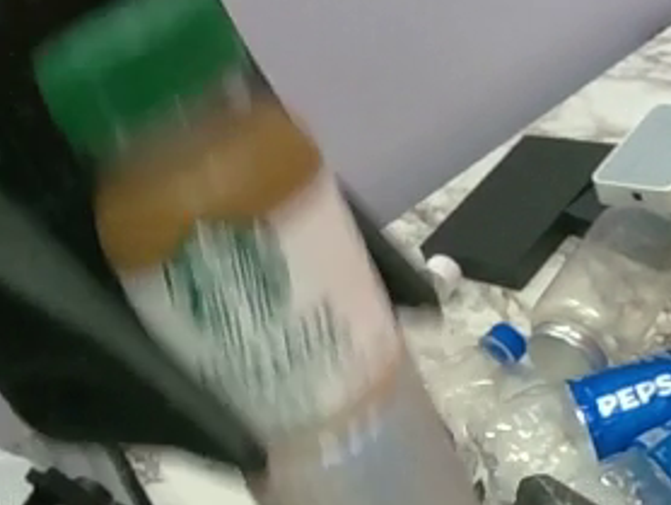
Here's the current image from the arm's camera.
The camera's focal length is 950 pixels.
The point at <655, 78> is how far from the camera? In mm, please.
about 918 mm
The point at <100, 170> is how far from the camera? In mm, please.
about 189 mm
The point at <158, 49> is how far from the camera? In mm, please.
about 179 mm
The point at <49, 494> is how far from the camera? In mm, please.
about 561 mm
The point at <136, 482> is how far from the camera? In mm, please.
about 770 mm
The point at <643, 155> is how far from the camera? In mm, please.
about 752 mm
